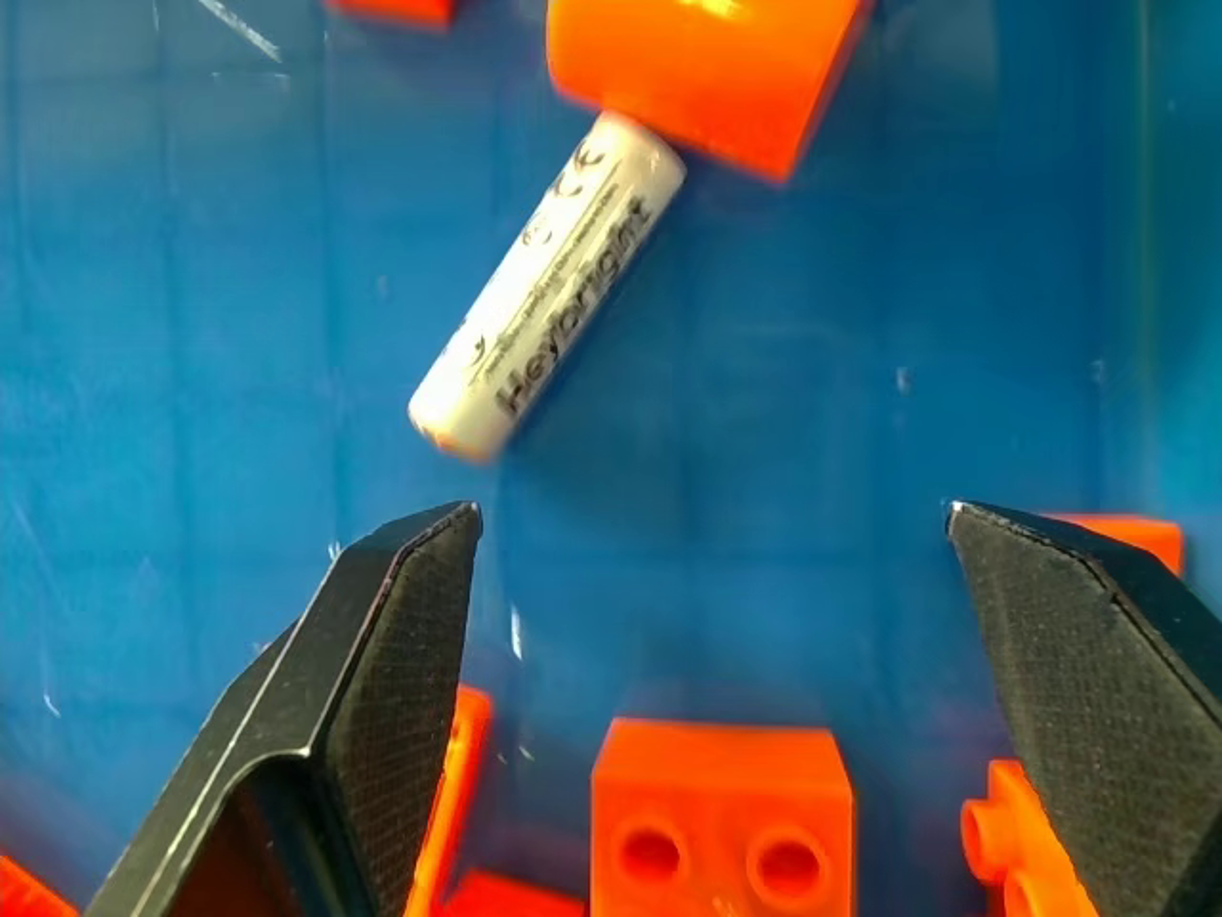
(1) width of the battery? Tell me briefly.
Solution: Looks like 0.015 m.
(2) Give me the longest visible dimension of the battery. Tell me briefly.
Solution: Approximately 0.053 m.
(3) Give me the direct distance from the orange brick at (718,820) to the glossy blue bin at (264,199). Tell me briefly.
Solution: Estimated: 0.117 m.
